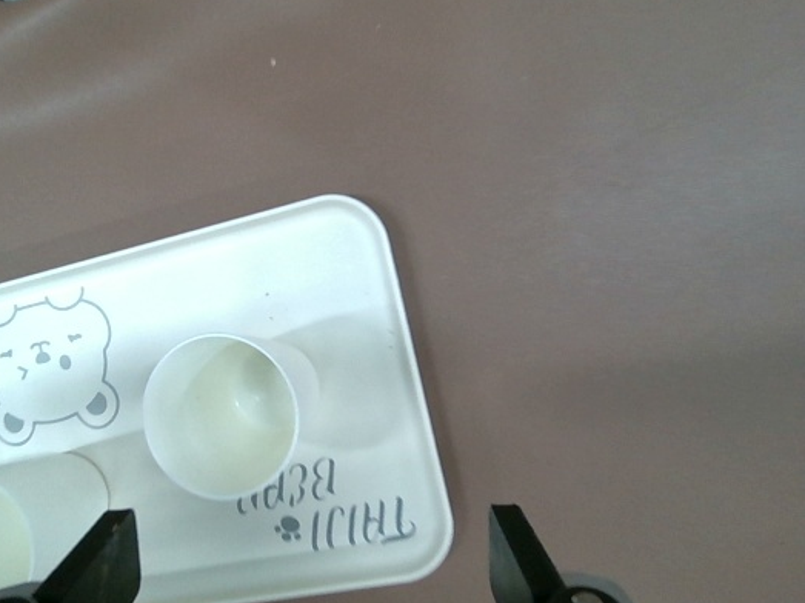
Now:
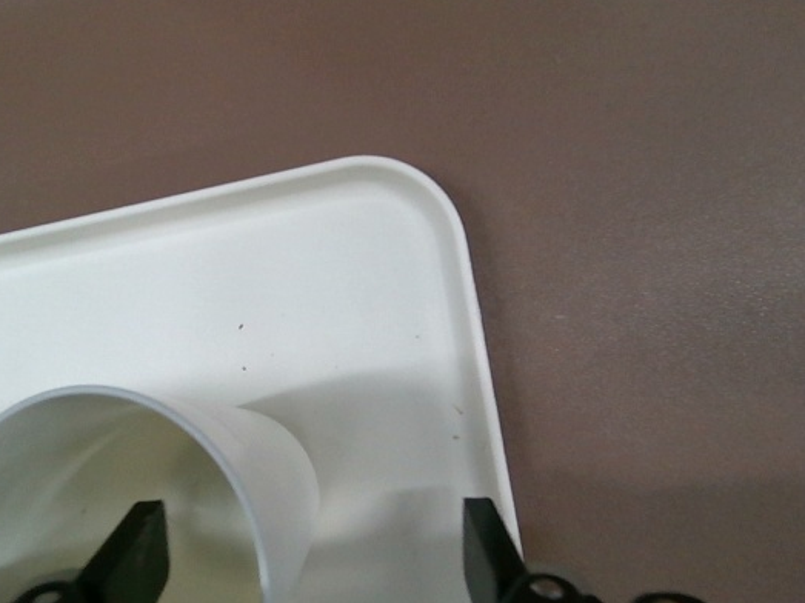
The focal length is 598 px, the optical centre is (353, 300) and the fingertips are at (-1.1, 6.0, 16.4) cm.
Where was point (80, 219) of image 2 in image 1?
[163, 240]
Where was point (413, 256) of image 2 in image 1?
[360, 249]
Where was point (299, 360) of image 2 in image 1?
[302, 311]
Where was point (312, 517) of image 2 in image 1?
[316, 396]
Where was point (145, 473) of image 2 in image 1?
[223, 378]
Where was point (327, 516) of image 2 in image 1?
[324, 394]
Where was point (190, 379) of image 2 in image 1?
[241, 325]
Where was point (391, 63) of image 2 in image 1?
[341, 133]
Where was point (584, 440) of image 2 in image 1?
[459, 344]
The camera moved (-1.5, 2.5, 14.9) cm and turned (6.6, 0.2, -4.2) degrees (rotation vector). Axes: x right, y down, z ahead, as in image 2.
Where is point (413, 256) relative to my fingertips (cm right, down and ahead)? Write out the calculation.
In image 1: (360, 249)
Lens distortion: small
Corrected for the turn = (360, 249) rotated by (-6.6, -0.2, 4.2) degrees = (359, 319)
Disparity in y = 319 - 256 = 63 px
Pixels from centre = 319 - 300 = 19 px
Depth = (focal length * move down - pixels from centre * move ahead) / disparity = (598 * 2.5 - 19 * 14.9) / 63 = (1495 - 283.1) / 63 = 1211.9 / 63 = 19.2 cm
Right of the camera = (x - centre x) * depth / focal length = (413 - 353) * 19.2 / 598 = 1.9 cm
Down from the camera = (y - centre y) * depth / focal length = (256 - 300) * 19.2 / 598 = -1.4 cm
From the fingertips = (right, down, depth) - fingertips = (1.9, -1.4, 19.2) - (-1.1, 6.0, 16.4) = (3.0, -7.4, 2.8) cm
Between the fingers? no
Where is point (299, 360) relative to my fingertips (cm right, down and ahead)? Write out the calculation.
In image 1: (302, 311)
Lens distortion: small, but the shift is too small to rely on once the turn is undone
Depth ≈ 19.7 cm
Right of the camera = (x - centre x) * depth / focal length = (299 - 353) * 19.7 / 598 = -1.8 cm
Down from the camera = (y - centre y) * depth / focal length = (360 - 300) * 19.7 / 598 = 2.0 cm
From the fingertips = (right, down, depth) - fingertips = (-1.8, 2.0, 19.7) - (-1.1, 6.0, 16.4) = (-0.7, -4.0, 3.3) cm
Between the fingers? no
